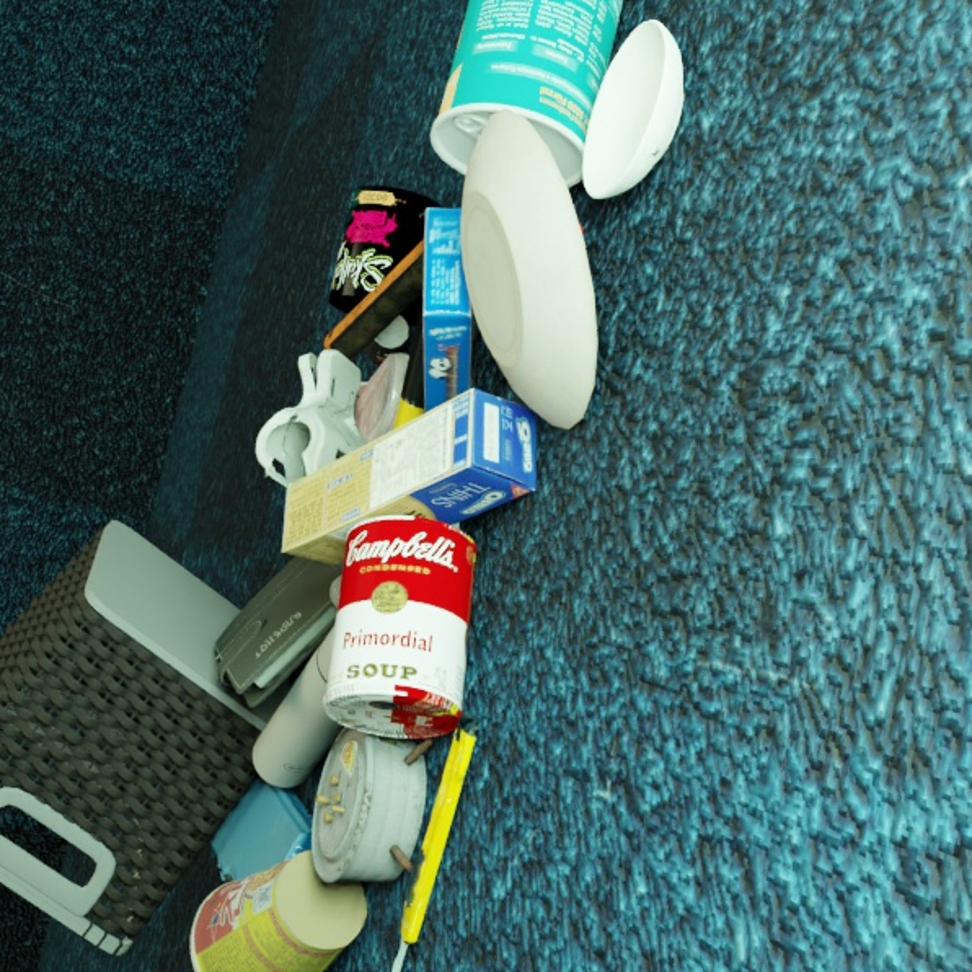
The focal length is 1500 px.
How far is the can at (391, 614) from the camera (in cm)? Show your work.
Edge pixels: (410, 516), (389, 738)
Actual span parallel to the image plane ≈ 14.1 cm
Span in the image = √((410 − 389)² + (738 − 516)²) = 223 px
Depth = focal length × actual span ÷ span in the image = 1500 × 14.1 ÷ 223 = 94.8 cm
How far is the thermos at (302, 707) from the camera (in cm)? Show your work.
Edge pixels: (337, 637), (253, 765)
Actual span parallel to the image plane ≈ 11.9 cm
Span in the image = √((337 − 253)² + (765 − 637)²) = 153 px
Depth = focal length × actual span ÷ span in the image = 1500 × 11.9 ÷ 153 = 116.7 cm
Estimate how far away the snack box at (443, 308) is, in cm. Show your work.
Edge pixels: (444, 208), (443, 402)
Actual span parallel to the image plane ≈ 13.3 cm
Span in the image = √((444 − 443)² + (402 − 208)²) = 194 px
Depth = focal length × actual span ÷ span in the image = 1500 × 13.3 ÷ 194 = 102.8 cm
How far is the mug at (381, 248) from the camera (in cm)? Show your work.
Edge pixels: (401, 188), (344, 312)
Actual span parallel to the image plane ≈ 11.6 cm
Span in the image = √((401 − 344)² + (312 − 188)²) = 136 px
Depth = focal length × actual span ÷ span in the image = 1500 × 11.6 ÷ 136 = 127.9 cm
